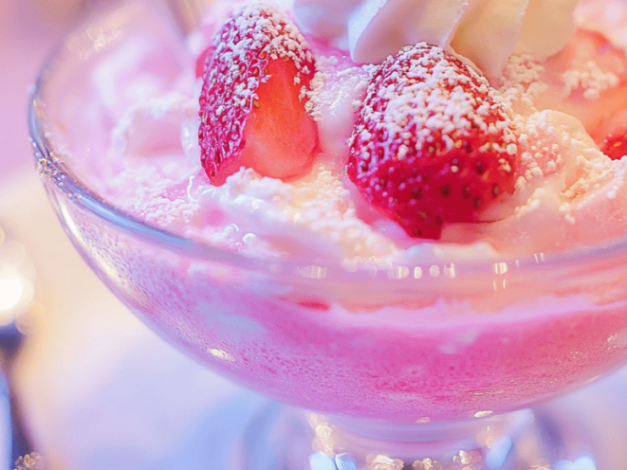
Prompt: How far into the scene is the glass rim, counting from the camera?
Response: Approximately 17.1 centimeters.

Prompt: Can you tell how far the sliced strawberry near x=431, y=142 is from the camera?
Response: Close to 18.5 centimeters.

Prompt: How wide is the sliced strawberry near x=431, y=142 where the fingers would close on it?
Response: I'd put it at 2.4 centimeters.

